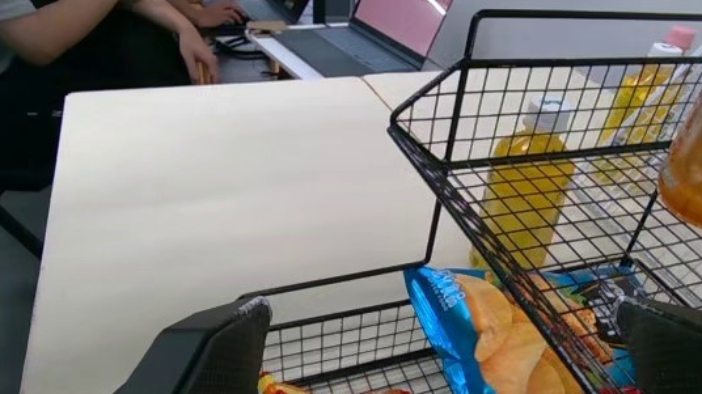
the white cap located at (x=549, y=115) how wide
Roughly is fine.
My estimate is 3 cm.
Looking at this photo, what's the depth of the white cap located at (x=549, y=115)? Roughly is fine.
I'd estimate 34 cm.
